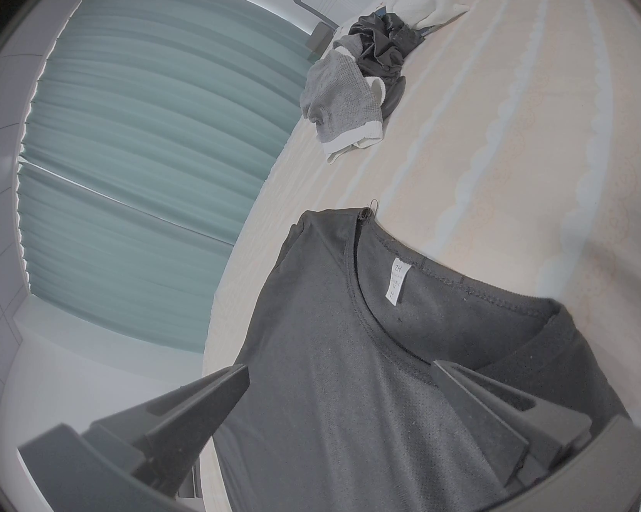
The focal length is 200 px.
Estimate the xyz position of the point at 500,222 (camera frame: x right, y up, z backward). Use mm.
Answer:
(105, 21, -91)

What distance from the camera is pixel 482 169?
0.359 ft

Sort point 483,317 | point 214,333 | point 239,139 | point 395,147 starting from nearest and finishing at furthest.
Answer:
point 483,317 < point 395,147 < point 214,333 < point 239,139

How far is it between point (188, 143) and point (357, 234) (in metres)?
1.506

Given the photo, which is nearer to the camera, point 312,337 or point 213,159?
point 312,337

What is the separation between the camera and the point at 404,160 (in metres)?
0.184

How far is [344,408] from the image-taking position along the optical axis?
0.445ft

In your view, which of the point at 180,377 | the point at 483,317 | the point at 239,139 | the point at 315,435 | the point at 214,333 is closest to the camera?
the point at 483,317

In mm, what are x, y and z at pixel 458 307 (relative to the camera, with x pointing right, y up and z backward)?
(79, -29, -97)

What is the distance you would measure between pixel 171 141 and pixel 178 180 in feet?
0.907

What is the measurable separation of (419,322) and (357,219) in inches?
4.77

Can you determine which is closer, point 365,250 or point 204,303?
point 365,250

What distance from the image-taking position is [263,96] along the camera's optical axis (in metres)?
1.133

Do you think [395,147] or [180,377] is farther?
[180,377]

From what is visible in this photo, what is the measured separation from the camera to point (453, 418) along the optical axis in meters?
0.073

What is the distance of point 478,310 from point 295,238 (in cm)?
27.1

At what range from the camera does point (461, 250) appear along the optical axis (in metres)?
0.109

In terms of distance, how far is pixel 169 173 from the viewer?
45.77 inches

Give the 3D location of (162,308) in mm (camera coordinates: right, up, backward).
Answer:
(-1603, -502, -1694)

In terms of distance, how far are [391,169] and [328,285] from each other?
14.1 centimetres

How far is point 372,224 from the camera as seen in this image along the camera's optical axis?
186mm

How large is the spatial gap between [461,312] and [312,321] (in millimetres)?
156

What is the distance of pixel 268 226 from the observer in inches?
22.72
